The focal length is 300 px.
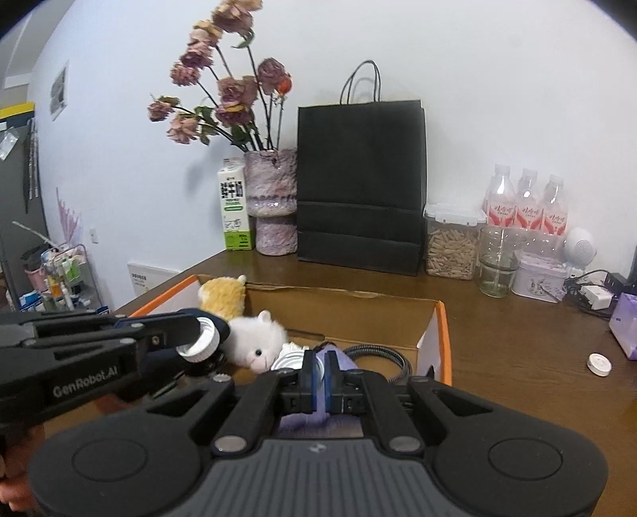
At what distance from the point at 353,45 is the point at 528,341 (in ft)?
2.204

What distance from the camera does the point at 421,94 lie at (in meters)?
0.494

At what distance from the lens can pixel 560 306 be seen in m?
0.405

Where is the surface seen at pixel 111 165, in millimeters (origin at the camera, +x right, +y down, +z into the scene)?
(-924, -540, 990)

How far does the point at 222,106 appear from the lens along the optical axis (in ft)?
1.526

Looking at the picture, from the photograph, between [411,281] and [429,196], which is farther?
[429,196]

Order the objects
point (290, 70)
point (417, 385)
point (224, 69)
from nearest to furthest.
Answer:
point (417, 385), point (290, 70), point (224, 69)

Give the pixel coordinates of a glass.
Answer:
(498, 263)

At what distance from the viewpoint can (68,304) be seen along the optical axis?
1.314 metres

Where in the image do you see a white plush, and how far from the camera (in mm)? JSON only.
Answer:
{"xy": [259, 338], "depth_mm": 311}

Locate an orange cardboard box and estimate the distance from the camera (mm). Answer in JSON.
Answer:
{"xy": [445, 338], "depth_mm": 244}

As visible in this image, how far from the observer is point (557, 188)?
16.75 inches

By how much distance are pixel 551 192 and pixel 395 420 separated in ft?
2.044

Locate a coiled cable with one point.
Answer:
(382, 354)

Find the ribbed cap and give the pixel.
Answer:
[203, 344]

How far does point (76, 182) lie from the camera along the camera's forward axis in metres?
1.198

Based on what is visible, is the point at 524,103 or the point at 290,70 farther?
the point at 290,70

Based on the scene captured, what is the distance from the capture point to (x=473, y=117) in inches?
18.49

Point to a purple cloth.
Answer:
(315, 420)

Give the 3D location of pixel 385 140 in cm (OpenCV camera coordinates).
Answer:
(11.7, -26.1, 47.2)

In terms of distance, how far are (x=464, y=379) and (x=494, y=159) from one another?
1.505ft

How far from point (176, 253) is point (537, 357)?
109.9cm

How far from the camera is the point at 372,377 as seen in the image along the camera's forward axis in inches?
3.82
